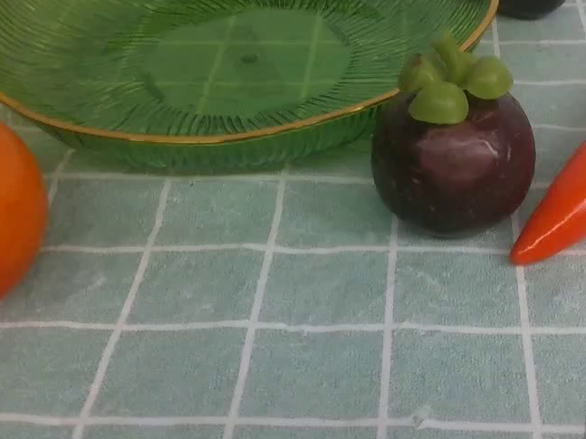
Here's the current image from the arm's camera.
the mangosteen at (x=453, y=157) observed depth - 28.5 centimeters
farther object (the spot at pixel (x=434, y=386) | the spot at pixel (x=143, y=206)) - the spot at pixel (x=143, y=206)
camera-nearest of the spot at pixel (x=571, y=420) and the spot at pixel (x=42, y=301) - the spot at pixel (x=571, y=420)
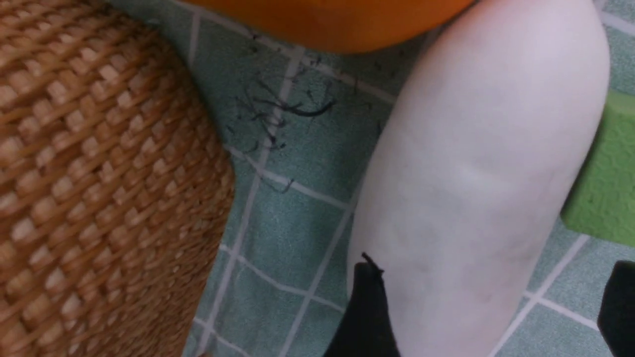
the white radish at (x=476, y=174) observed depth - 11.3 centimeters
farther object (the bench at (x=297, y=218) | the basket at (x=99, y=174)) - the bench
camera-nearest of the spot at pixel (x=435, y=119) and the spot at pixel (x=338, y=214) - the spot at pixel (x=435, y=119)
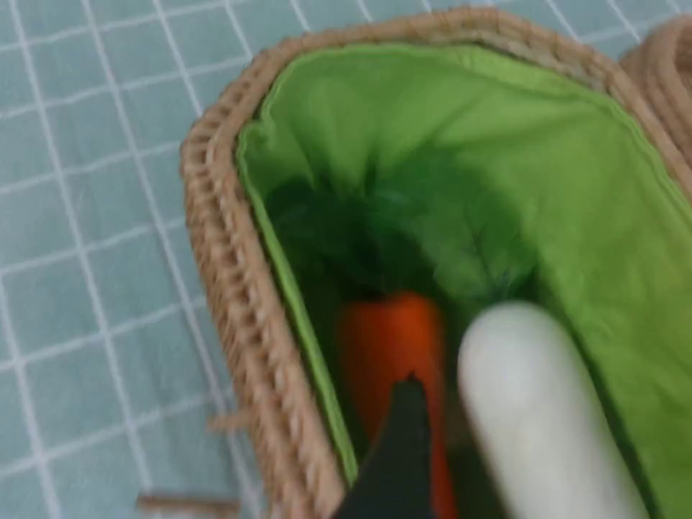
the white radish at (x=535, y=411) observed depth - 23.5 centimeters
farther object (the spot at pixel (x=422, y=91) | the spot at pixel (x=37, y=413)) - the spot at pixel (x=37, y=413)
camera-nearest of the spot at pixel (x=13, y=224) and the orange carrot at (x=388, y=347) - the orange carrot at (x=388, y=347)
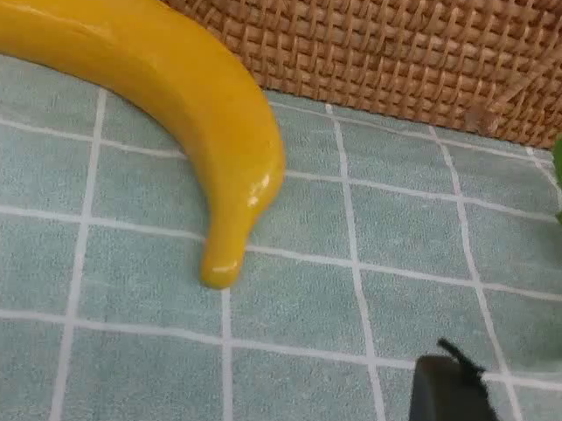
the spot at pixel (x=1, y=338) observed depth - 22.5 centimeters
